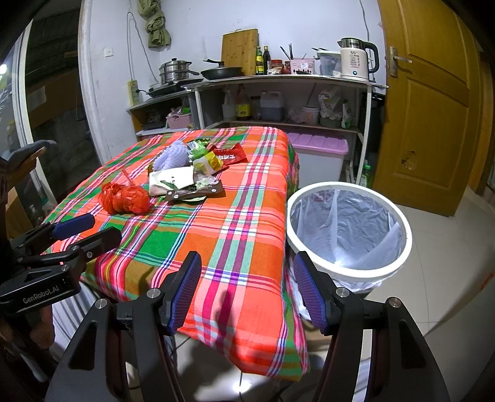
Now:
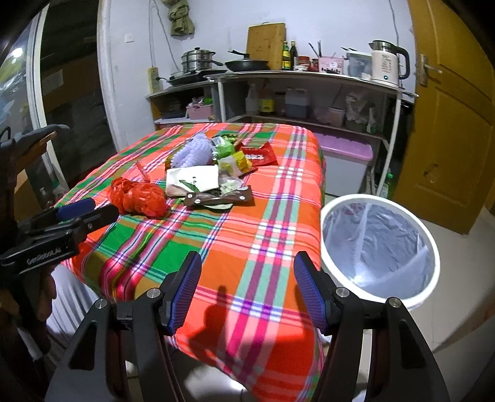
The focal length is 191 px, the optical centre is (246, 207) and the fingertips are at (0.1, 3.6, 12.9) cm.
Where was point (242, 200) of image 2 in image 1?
[213, 192]
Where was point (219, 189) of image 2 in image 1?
[194, 185]
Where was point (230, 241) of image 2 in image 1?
[203, 225]
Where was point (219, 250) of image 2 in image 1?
[194, 233]
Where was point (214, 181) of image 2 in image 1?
[190, 179]
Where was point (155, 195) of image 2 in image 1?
[140, 194]
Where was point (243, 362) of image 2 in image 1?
[217, 324]
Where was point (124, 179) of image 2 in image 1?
[112, 183]
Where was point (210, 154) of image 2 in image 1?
[187, 157]
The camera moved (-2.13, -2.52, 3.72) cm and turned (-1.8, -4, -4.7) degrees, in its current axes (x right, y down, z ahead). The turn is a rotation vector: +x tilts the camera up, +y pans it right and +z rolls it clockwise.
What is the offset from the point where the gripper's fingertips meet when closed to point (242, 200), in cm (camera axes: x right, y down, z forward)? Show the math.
Same point in image 1: (213, 192)
Lens distortion: small
With the camera's turn undone = (213, 192) rotated by (1.8, 4, 4.7) degrees = (228, 184)
Parallax in y = 184 - 200 = -16 px
Pixels from centre = 184 - 207 = -23 px
Depth = (focal length · move down - pixels from centre · move ahead) / parallax = (191 · (-2.52) - (-23) · 3.72) / (-16) = (-481.32 - (-85.56)) / (-16) = -395.76 / (-16) = 24.7 cm
Right of the camera = (x - centre x) · depth / focal length = (242 - 246) · 24.7 / 191 = -0.5 cm
Down from the camera = (y - centre y) · depth / focal length = (200 - 207) · 24.7 / 191 = -0.9 cm
Offset = (right, down, depth) - fingertips = (-0.5, -0.9, 24.7) - (0.1, 3.6, 12.9) = (-0.6, -4.5, 11.8) cm
Would closing now pinch that exact spot? no
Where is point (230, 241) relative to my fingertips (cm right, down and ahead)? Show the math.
Same point in image 1: (203, 225)
Lens distortion: small
With the camera's turn undone = (203, 225) rotated by (1.8, 4, 4.7) degrees = (216, 216)
Parallax in y = 216 - 241 = -25 px
Pixels from centre = 216 - 207 = 9 px
Depth = (focal length · move down - pixels from centre · move ahead) / parallax = (191 · (-2.52) - 9 · 3.72) / (-25) = (-481.32 - 33.48) / (-25) = -514.8 / (-25) = 20.6 cm
Right of the camera = (x - centre x) · depth / focal length = (230 - 246) · 20.6 / 191 = -1.7 cm
Down from the camera = (y - centre y) · depth / focal length = (241 - 207) · 20.6 / 191 = 3.7 cm
Offset = (right, down, depth) - fingertips = (-1.7, 3.7, 20.6) - (0.1, 3.6, 12.9) = (-1.8, 0.1, 7.7) cm
Would closing now pinch that exact spot? no
